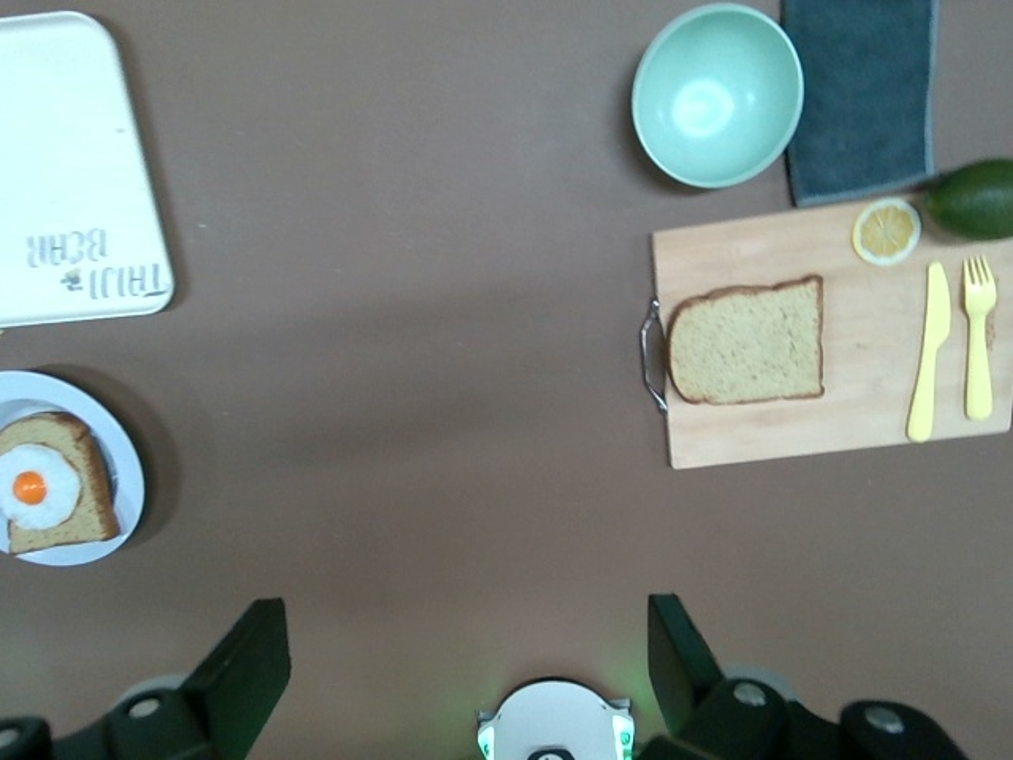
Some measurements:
(1) Would the horizontal pixel coordinate of the centre be larger than that of the mint green bowl @ (719, 87)?
Solution: no
(2) Is a rightward sweep from the image centre the one that risks meeting the mint green bowl @ (719, 87)?
Solution: yes
